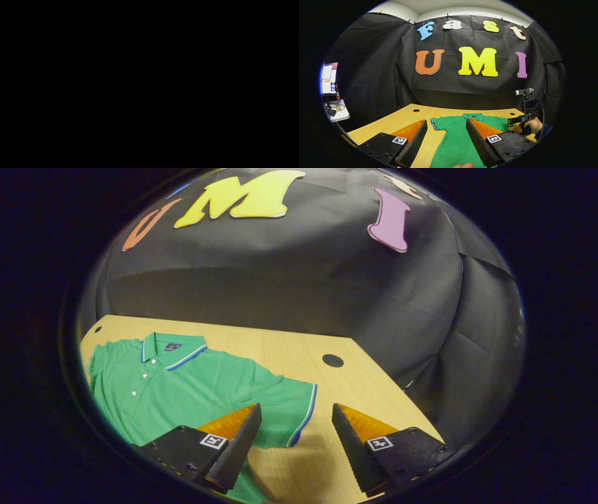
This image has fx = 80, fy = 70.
Q: Compute the depth of the wooden table near (x=404, y=119) in camera coordinates. Measure in centimetres. A rough figure will do. Tell me briefly.
A: I'd say 40 cm.
Q: Calculate the distance from the wooden table near (x=404, y=119) to the spot at pixel (x=487, y=103). Measure in centimetres. A rough figure will do. Tell me briefly.
A: Around 68 cm.
Q: Work out how far the spot at pixel (x=487, y=103) is from the camera's viewpoint. Measure in centimetres. A rough figure will do. Tell me briefly.
A: Somewhere near 58 cm.
